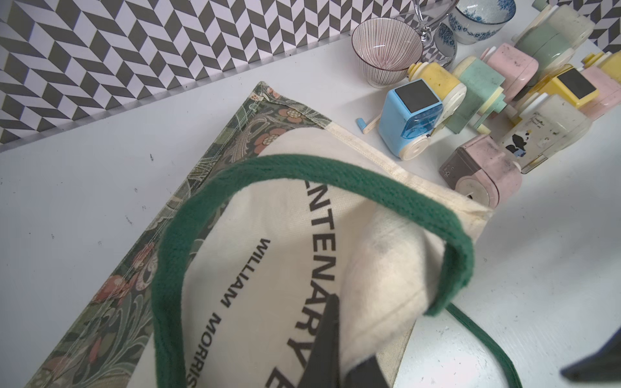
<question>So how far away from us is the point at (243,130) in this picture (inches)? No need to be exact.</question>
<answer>Around 11 inches.</answer>
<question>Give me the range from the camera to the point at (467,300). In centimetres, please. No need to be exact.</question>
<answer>Around 29 centimetres.</answer>
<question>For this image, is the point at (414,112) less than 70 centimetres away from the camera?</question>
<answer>Yes.</answer>
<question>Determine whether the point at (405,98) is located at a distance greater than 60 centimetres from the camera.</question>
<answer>No.</answer>
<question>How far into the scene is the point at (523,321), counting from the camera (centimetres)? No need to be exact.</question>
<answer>Around 28 centimetres.</answer>
